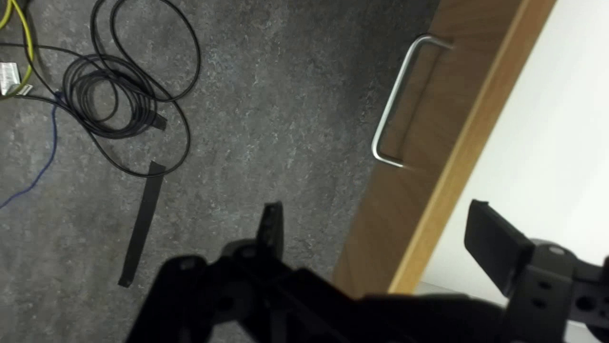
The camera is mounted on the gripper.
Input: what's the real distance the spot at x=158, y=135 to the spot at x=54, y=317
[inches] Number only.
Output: 32.5
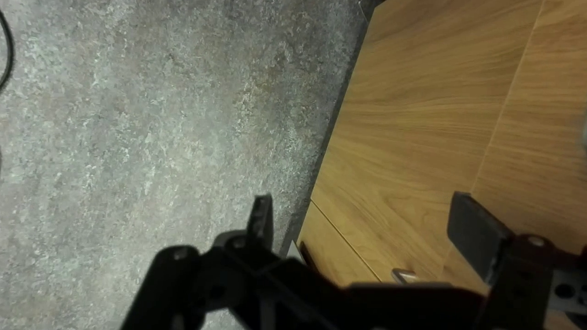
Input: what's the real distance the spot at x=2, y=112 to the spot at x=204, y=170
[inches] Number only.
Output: 17.6
